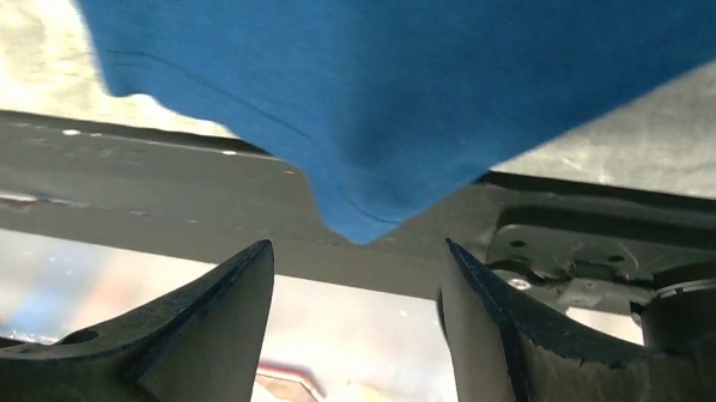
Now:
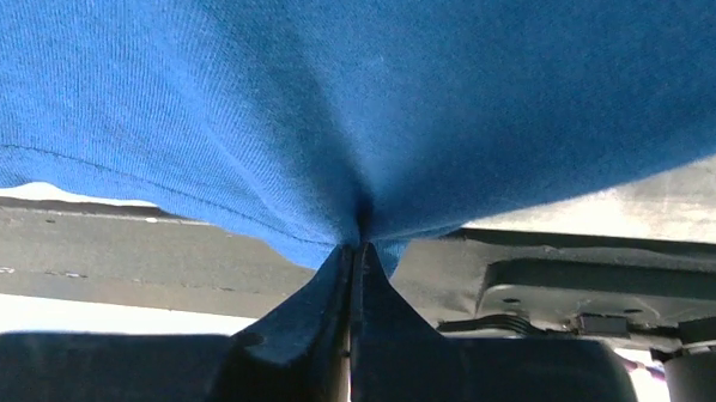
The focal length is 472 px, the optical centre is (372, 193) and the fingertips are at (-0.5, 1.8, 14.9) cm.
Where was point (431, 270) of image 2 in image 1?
[453, 216]
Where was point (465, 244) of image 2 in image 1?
[484, 188]
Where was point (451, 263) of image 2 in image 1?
[472, 207]
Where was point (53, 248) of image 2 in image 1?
[129, 181]
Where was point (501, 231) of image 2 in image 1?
[514, 175]
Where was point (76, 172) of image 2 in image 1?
[177, 85]
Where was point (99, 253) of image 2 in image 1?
[169, 188]
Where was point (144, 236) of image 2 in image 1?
[216, 170]
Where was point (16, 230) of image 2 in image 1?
[103, 160]
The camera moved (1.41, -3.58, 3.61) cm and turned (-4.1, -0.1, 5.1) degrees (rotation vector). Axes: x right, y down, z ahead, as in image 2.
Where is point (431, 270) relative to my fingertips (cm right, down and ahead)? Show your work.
Same point in image 1: (453, 216)
Lens distortion: small
Without the rotation = (453, 216) rotated by (4.1, 0.1, -5.1) degrees = (454, 175)
Disparity in y = 175 - 270 = -95 px
Pixels from centre = 175 - 193 = -18 px
Depth = (focal length * move down - pixels from centre * move ahead) / disparity = (472 * (-3.58) - (-18) * 3.61) / (-95) = (-1689.76 - (-64.98)) / (-95) = -1624.78 / (-95) = 17.1 cm
Right of the camera = (x - centre x) * depth / focal length = (431 - 372) * 17.1 / 472 = 2.1 cm
Down from the camera = (y - centre y) * depth / focal length = (270 - 193) * 17.1 / 472 = 2.8 cm
From the fingertips = (right, down, depth) - fingertips = (2.1, 2.8, 17.1) - (-0.5, 1.8, 14.9) = (2.6, 1.0, 2.2) cm
Between the fingers? no
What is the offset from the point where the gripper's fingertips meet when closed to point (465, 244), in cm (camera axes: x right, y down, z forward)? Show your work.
Same point in image 1: (484, 188)
Lens distortion: small
Without the rotation = (484, 188) rotated by (4.1, 0.1, -5.1) degrees = (483, 144)
Disparity in y = 144 - 244 = -100 px
Pixels from centre = 144 - 193 = -49 px
Depth = (focal length * move down - pixels from centre * move ahead) / disparity = (472 * (-3.58) - (-49) * 3.61) / (-100) = (-1689.76 - (-176.89)) / (-100) = -1512.87 / (-100) = 15.1 cm
Right of the camera = (x - centre x) * depth / focal length = (465 - 372) * 15.1 / 472 = 3.0 cm
Down from the camera = (y - centre y) * depth / focal length = (244 - 193) * 15.1 / 472 = 1.6 cm
From the fingertips = (right, down, depth) - fingertips = (3.0, 1.6, 15.1) - (-0.5, 1.8, 14.9) = (3.5, -0.2, 0.2) cm
Between the fingers? maybe
